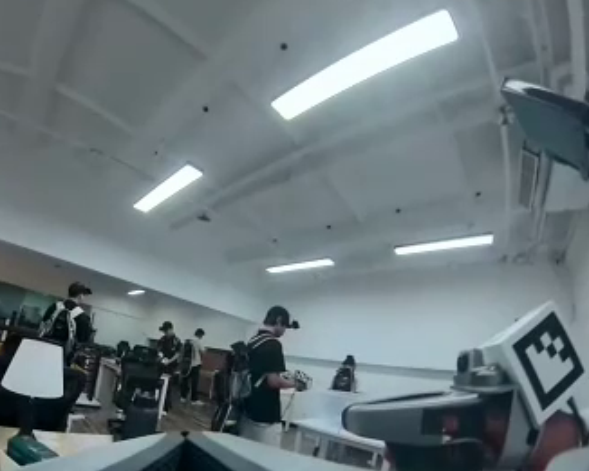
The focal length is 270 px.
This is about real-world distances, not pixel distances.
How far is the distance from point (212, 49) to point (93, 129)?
1.934m

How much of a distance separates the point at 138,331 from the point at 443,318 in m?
5.858

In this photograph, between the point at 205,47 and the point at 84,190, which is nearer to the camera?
the point at 205,47

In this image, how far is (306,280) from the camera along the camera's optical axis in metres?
6.174

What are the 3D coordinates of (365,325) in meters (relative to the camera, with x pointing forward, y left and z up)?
(5.254, -1.415, -1.643)

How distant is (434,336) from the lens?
468.2 centimetres

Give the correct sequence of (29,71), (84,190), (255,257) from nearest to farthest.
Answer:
(29,71) < (84,190) < (255,257)

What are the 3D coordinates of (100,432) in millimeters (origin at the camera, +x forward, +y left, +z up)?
(2030, 2077, -2239)

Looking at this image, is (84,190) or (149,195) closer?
(149,195)

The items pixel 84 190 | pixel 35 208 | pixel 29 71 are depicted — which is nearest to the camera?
pixel 29 71

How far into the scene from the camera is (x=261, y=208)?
14.138 feet

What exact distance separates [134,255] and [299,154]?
9.695ft

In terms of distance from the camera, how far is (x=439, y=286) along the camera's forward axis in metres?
4.971

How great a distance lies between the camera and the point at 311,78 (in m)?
1.754

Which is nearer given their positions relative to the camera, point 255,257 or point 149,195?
point 149,195

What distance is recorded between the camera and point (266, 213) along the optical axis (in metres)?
4.424

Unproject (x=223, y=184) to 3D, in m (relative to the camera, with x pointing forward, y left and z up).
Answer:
(3.940, 0.985, 0.753)

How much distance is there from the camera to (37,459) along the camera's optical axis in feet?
0.972

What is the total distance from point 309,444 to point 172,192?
4129mm

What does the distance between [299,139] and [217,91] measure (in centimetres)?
102.2

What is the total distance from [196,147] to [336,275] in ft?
12.194

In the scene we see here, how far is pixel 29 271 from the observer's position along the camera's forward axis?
12.623 ft

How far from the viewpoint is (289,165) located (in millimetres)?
3502
